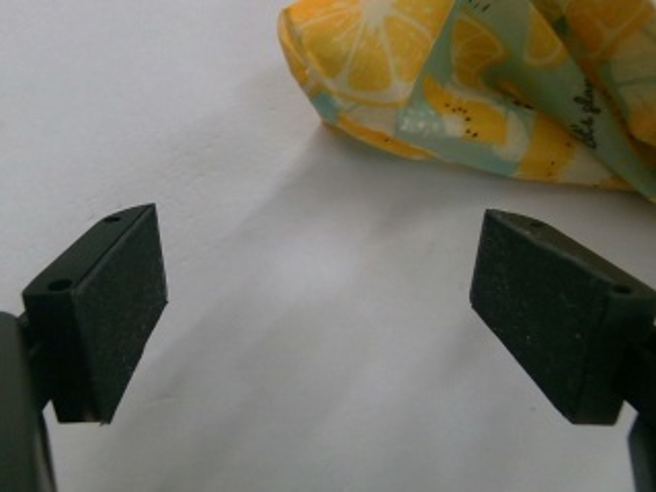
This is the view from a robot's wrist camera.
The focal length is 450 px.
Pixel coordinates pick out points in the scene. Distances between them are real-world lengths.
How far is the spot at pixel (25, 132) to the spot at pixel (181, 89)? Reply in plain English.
5.8 cm

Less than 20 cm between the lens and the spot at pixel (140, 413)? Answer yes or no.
yes

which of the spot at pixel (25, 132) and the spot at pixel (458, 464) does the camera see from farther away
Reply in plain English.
The spot at pixel (25, 132) is deeper.

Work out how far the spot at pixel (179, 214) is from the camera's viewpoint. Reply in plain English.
That's 14.2 cm.

